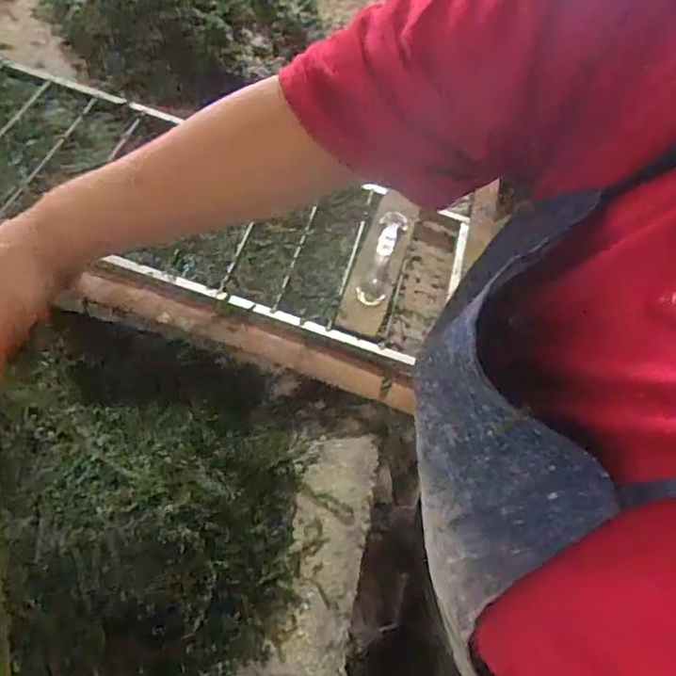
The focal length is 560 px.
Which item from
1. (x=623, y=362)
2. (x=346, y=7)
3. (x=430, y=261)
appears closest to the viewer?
(x=623, y=362)

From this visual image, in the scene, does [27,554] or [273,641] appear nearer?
[27,554]

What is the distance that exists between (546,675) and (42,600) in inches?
13.68

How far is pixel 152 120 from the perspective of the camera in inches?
29.05

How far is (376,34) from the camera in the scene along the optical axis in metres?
0.314

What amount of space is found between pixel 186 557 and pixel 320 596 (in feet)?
0.439

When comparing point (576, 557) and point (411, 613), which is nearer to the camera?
point (576, 557)

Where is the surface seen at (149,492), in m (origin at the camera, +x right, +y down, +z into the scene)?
(-0.160, 0.131, 0.477)

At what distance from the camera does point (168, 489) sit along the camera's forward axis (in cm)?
49.0

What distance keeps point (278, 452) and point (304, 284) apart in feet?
0.628

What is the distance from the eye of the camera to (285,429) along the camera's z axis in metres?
0.617

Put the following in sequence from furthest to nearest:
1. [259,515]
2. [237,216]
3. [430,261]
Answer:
[430,261] → [259,515] → [237,216]

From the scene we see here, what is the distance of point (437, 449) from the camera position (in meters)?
0.337

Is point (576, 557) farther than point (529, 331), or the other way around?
point (529, 331)

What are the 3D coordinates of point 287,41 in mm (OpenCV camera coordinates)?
(-72, -423, 804)

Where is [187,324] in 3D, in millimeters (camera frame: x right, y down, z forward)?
(-161, -15, 605)

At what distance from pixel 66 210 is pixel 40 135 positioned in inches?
16.82

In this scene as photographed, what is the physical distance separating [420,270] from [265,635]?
454 millimetres

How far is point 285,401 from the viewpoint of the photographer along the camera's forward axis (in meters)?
0.635

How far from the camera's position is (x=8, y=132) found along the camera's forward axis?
0.665 m

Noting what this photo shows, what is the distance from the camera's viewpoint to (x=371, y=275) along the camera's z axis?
652 mm

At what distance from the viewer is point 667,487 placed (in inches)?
8.08

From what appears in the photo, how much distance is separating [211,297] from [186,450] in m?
0.167
